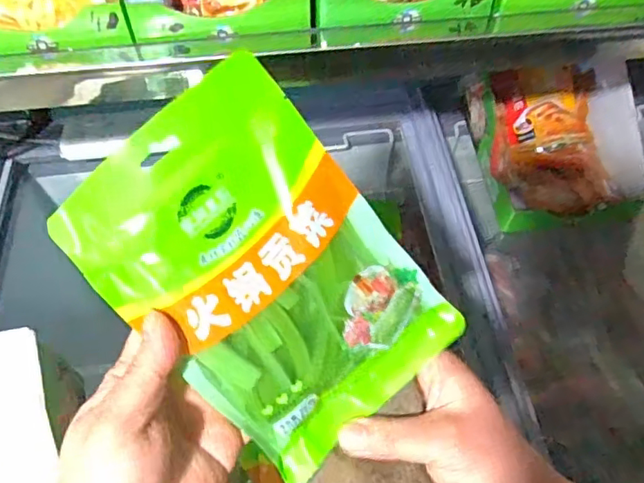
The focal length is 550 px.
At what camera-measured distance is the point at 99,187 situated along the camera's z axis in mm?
275

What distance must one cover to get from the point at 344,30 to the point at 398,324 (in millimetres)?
298

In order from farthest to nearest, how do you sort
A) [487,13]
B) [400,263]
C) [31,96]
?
[31,96] > [487,13] > [400,263]

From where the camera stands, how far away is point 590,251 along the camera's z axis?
27.87 inches

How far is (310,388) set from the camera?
0.298 metres

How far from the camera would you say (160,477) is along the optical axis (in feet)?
0.817

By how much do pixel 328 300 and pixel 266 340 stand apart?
1.55 inches

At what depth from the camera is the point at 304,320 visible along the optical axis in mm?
296

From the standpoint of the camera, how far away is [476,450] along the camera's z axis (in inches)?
11.68

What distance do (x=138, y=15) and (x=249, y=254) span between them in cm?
28.3

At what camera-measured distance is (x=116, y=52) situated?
0.477 metres

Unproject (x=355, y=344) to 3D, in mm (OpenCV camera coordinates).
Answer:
(18, 56, 301)

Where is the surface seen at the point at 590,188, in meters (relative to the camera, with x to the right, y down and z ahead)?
(0.337, -0.066, 0.698)

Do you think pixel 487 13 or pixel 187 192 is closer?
pixel 187 192

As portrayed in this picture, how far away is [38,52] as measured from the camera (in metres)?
0.470

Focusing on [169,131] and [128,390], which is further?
[169,131]

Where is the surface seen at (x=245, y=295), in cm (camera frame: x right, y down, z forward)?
(-4.0, 2.8, 28.4)

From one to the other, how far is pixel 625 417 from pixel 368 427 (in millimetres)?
559

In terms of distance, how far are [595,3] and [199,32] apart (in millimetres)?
344

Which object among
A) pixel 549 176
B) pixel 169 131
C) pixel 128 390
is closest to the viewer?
pixel 128 390

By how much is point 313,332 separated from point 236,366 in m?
0.044

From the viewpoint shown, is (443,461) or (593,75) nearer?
(443,461)

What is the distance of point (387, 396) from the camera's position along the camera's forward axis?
315 mm
